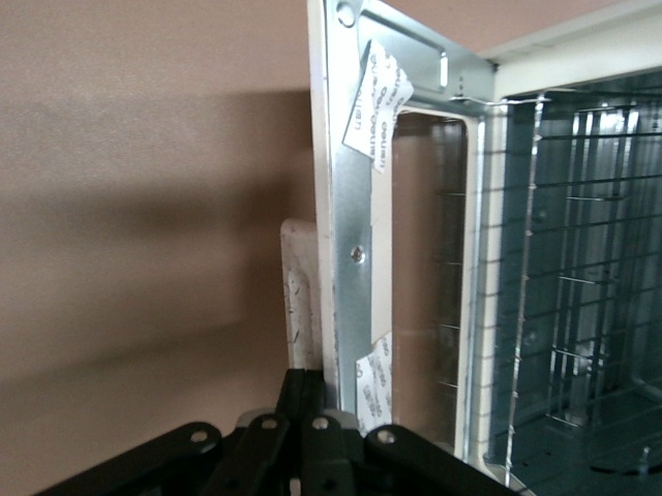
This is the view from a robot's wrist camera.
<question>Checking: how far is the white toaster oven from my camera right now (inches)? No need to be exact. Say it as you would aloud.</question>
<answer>ten inches</answer>
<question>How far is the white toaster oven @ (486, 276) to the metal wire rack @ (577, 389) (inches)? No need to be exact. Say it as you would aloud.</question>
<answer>six inches</answer>
